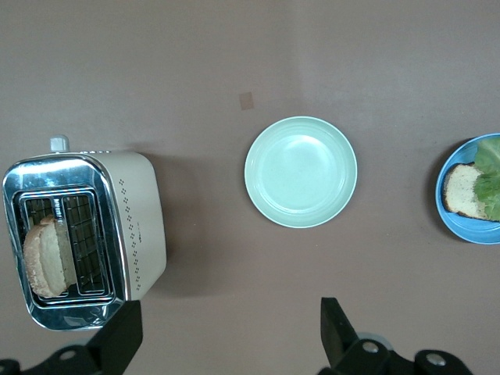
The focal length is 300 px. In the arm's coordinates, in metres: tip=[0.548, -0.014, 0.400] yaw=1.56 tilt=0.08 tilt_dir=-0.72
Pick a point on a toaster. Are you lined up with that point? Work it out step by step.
Toaster: at (99, 193)
Spot straight below the gripper: (258, 192)
Offset right in the picture ~ -0.200 m
Offset up in the picture ~ 0.028 m
Picture right, in the arm's axes = (cos(yaw), sin(yaw)) = (cos(1.56), sin(1.56)) = (0.011, 1.000)
Picture up, in the arm's axes = (-sin(yaw), cos(yaw)) = (-1.000, 0.011)
Move = offset right * picture right + offset up * picture up = -0.200 * (0.011, 1.000) + 0.028 * (-1.000, 0.011) = (-0.030, -0.200) m
Target = tip + move = (0.548, -0.014) + (-0.030, -0.200) = (0.518, -0.214) m
Distance to move = sqrt((-0.030)**2 + (-0.200)**2) = 0.202 m
Lined up (within 0.02 m)? 0.202 >= 0.02, so no
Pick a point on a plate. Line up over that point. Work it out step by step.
Plate: at (301, 167)
Spot straight below the gripper: (258, 192)
Offset right in the picture ~ 0.078 m
Offset up in the picture ~ 0.043 m
Picture right, in the arm's axes = (cos(yaw), sin(yaw)) = (cos(1.56), sin(1.56)) = (0.011, 1.000)
Picture up, in the arm's axes = (-sin(yaw), cos(yaw)) = (-1.000, 0.011)
Move = offset right * picture right + offset up * picture up = 0.078 * (0.011, 1.000) + 0.043 * (-1.000, 0.011) = (-0.042, 0.078) m
Target = tip + move = (0.548, -0.014) + (-0.042, 0.078) = (0.506, 0.064) m
Distance to move = sqrt((-0.042)**2 + 0.078**2) = 0.089 m
Lined up before moving (within 0.02 m)? 0.089 >= 0.02, so no
